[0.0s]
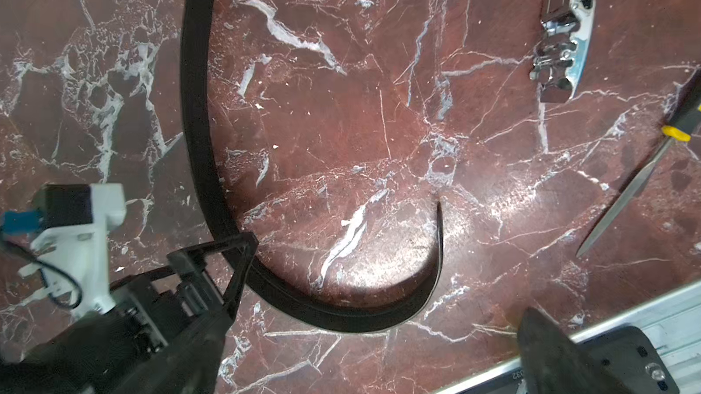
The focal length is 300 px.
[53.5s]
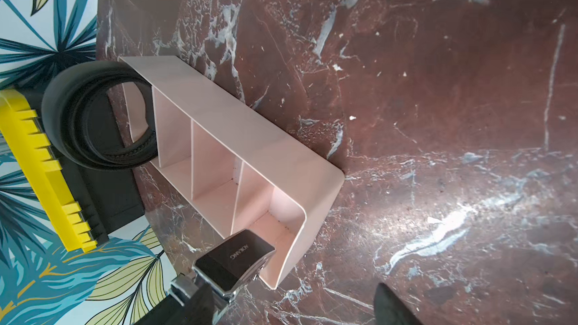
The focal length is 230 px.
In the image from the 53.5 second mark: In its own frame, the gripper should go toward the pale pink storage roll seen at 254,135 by 1.5 inches to the left and 0.6 inches up.
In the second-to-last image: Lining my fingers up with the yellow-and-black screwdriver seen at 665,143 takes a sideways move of 9.4 inches to the right.
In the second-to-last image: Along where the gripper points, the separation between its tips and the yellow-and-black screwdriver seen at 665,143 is 6.2 inches.
